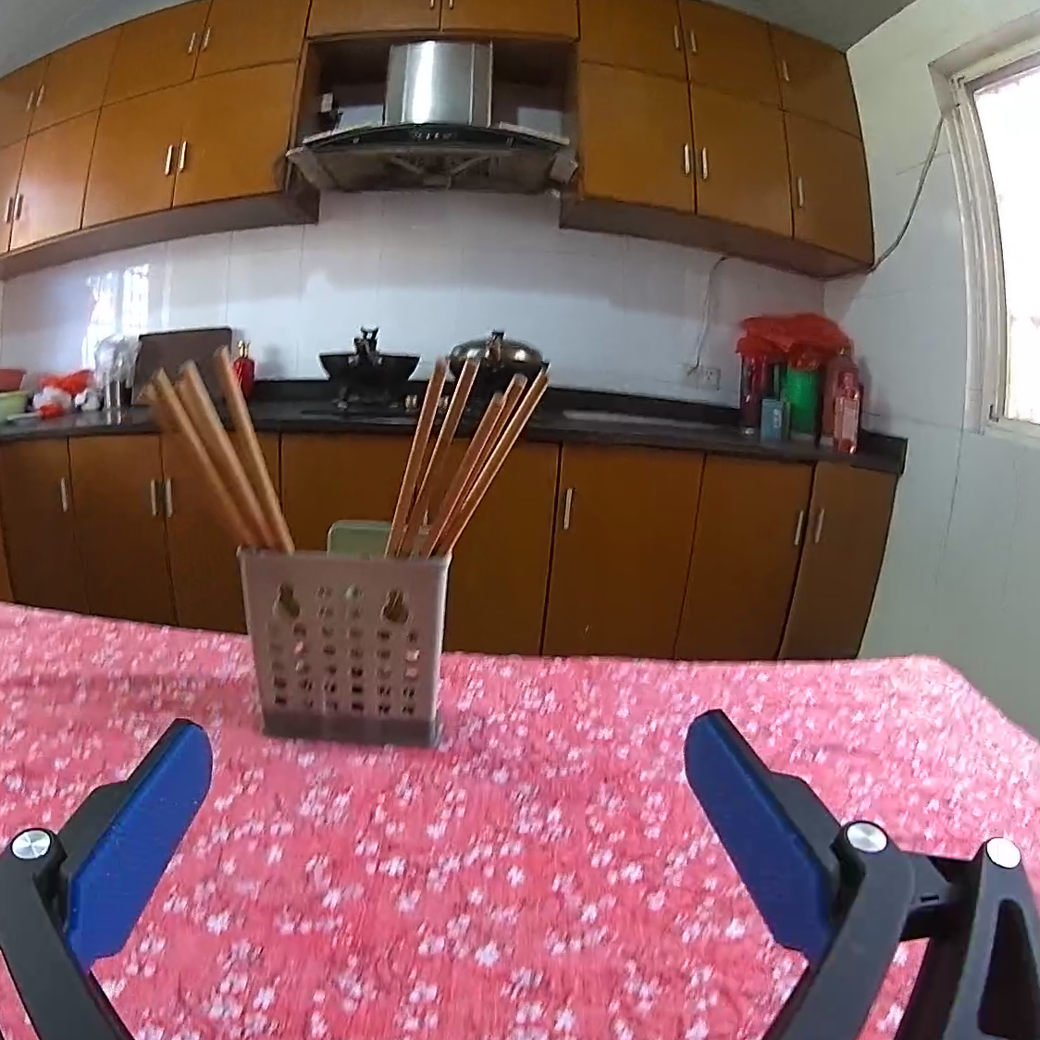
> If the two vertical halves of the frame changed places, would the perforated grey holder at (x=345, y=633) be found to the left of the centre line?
No.
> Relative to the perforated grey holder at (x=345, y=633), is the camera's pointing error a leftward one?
No.
